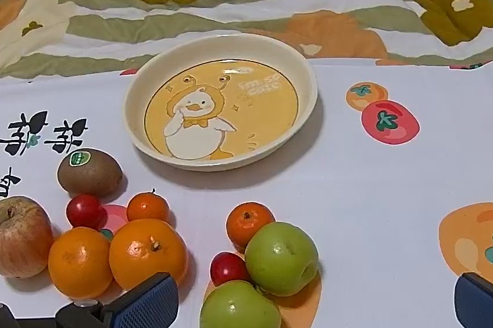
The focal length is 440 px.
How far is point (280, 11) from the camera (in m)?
0.866
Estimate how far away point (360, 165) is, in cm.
40.4
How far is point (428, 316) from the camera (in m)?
0.312
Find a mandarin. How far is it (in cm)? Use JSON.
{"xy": [250, 225], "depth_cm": 33.1}
